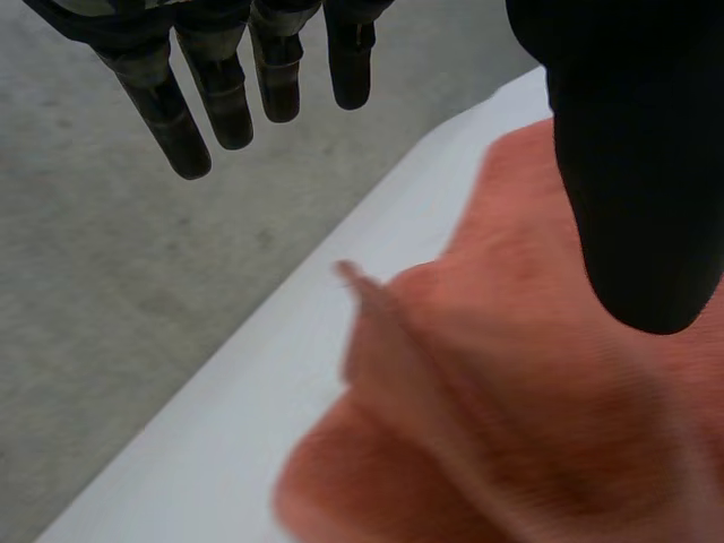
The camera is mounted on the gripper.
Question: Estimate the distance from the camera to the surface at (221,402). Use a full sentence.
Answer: The surface at (221,402) lies at roughly 45.4 centimetres from the camera.

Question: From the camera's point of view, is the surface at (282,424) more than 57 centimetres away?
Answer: no

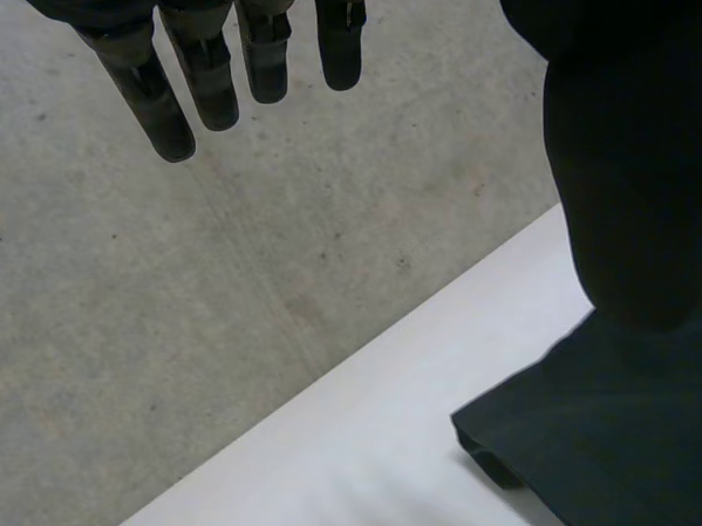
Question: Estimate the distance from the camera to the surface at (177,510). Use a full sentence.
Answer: The surface at (177,510) lies at roughly 51.6 centimetres from the camera.

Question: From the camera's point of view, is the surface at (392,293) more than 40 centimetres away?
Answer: yes

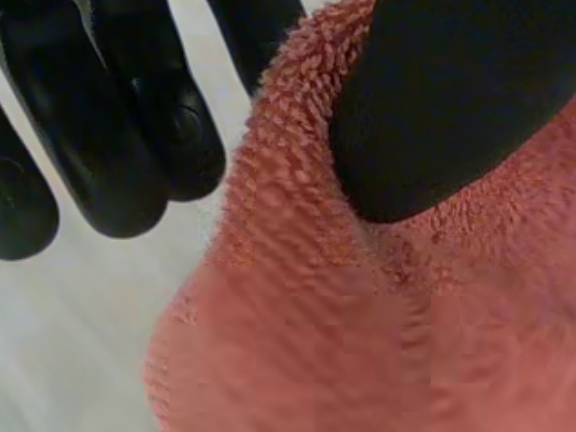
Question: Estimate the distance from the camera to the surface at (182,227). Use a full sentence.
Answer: The surface at (182,227) lies at roughly 56.9 centimetres from the camera.

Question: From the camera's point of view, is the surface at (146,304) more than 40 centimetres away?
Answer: yes

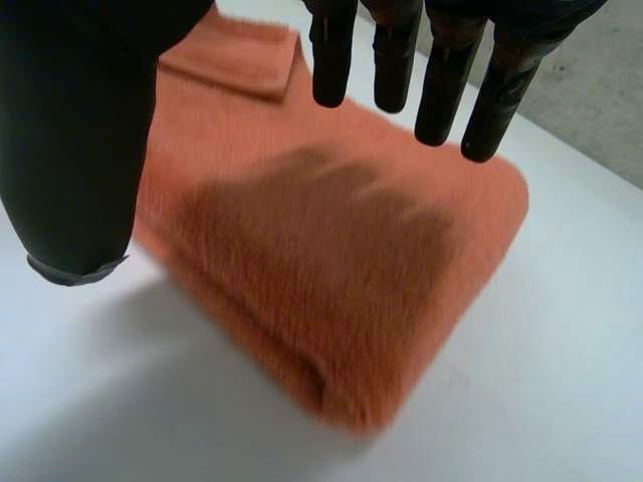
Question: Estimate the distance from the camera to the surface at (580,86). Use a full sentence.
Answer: The surface at (580,86) lies at roughly 54.4 centimetres from the camera.

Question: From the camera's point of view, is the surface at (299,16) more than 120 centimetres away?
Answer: no

